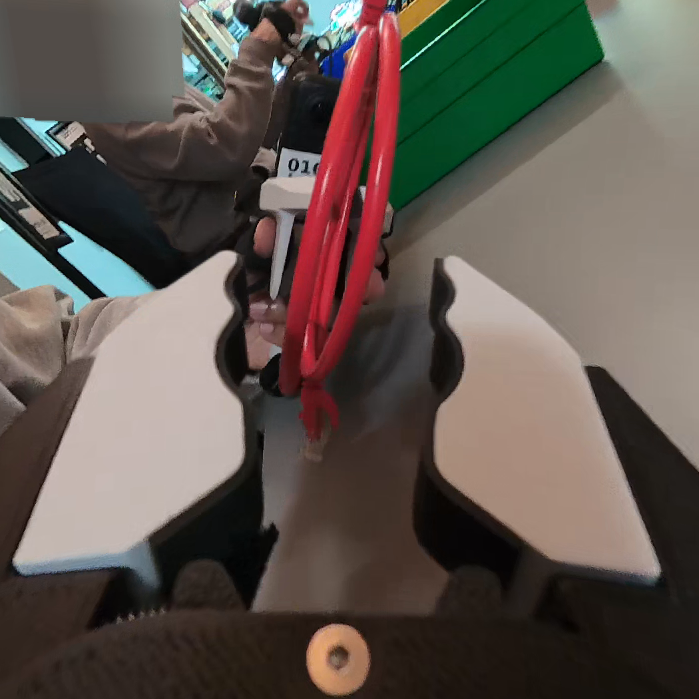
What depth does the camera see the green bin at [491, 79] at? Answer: Estimated at 427mm.
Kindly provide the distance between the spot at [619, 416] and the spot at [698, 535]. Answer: Close to 20mm.
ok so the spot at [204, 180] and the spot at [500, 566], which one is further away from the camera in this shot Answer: The spot at [204, 180] is further away.
